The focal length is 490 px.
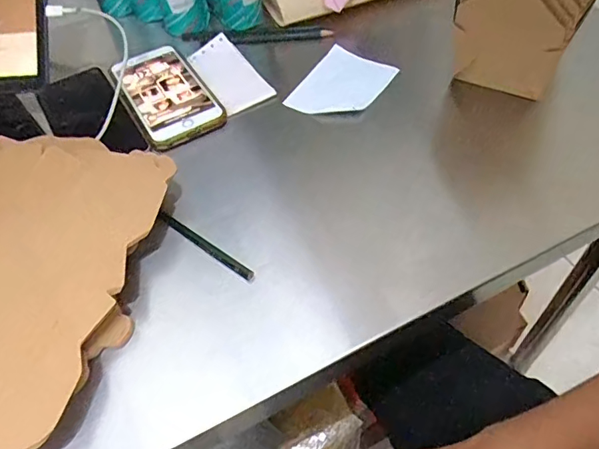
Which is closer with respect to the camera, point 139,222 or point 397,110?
point 139,222

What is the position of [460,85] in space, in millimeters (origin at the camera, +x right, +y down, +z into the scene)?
(172, -149, 521)

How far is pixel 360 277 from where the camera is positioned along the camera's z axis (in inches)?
28.86

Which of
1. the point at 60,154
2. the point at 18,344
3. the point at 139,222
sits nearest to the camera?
the point at 18,344

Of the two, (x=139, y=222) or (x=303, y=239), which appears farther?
(x=303, y=239)

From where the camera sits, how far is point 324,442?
0.576 meters

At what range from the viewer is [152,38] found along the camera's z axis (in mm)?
680

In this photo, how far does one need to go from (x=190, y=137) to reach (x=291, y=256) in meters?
0.297

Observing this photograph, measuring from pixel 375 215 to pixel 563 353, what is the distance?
64.9 centimetres

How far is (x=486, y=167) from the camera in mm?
595

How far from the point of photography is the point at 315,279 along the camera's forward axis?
0.745 m

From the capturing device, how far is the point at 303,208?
2.320ft

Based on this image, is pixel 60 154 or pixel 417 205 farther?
pixel 417 205

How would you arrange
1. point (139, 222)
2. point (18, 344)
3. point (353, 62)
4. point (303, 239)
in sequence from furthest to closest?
point (303, 239), point (353, 62), point (139, 222), point (18, 344)

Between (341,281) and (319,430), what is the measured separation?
23.0 cm

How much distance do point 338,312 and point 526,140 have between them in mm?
364

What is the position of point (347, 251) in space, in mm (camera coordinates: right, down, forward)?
(70, 39, 722)

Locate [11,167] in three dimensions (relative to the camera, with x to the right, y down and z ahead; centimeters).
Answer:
(-25.1, -5.0, 42.6)

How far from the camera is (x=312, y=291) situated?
2.471 feet

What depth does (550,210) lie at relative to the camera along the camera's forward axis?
0.600m

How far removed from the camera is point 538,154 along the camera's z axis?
0.553m

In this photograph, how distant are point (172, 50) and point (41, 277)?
319mm

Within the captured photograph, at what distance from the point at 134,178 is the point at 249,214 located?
0.310m
